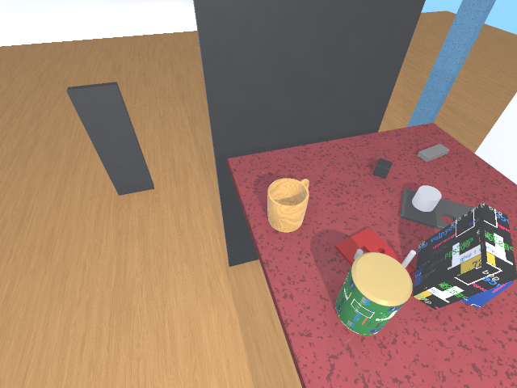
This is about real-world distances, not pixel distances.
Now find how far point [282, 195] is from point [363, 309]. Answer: About 26.3 cm
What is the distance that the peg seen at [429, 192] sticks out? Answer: About 3.3 cm
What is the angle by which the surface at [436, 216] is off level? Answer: About 0°
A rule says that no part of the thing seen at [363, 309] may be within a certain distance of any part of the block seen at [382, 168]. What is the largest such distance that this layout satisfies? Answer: About 29.1 cm
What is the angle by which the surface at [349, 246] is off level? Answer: About 0°
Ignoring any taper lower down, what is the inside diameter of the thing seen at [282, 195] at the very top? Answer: About 6.7 cm
